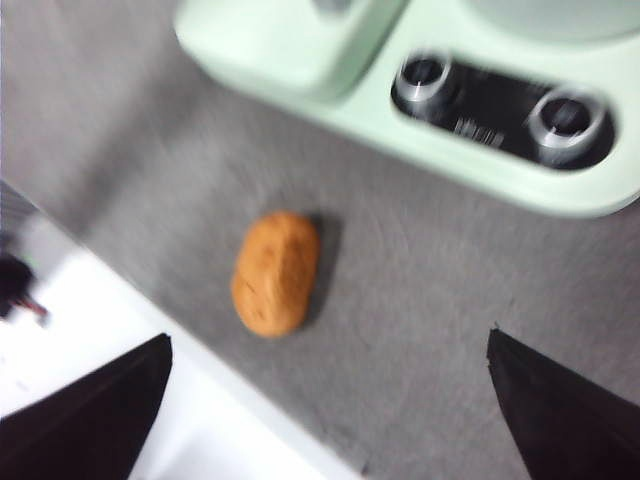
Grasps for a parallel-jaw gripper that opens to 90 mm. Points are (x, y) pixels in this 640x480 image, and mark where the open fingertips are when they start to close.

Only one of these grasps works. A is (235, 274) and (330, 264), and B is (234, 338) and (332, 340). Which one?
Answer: A

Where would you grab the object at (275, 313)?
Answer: [[237, 255], [334, 271]]

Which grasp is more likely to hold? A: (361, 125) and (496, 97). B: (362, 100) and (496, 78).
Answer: B

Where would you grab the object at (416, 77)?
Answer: [[383, 107], [473, 58]]

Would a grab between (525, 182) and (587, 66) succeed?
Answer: Yes

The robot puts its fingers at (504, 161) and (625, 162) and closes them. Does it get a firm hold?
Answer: No

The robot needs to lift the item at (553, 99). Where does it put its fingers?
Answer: [[509, 127], [628, 125]]

